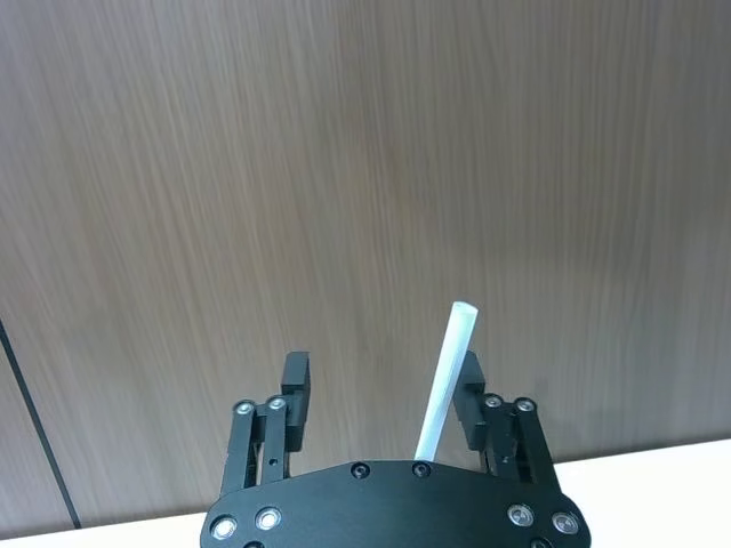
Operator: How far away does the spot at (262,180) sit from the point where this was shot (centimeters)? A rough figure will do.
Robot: 28 cm, roughly.
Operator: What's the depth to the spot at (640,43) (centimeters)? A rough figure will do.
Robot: It's roughly 27 cm from the lens.
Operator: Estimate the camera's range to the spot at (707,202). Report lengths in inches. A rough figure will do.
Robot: I'd estimate 12 in.
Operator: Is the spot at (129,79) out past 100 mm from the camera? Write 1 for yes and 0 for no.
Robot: 1
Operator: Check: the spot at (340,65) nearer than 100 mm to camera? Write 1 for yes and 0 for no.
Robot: 0
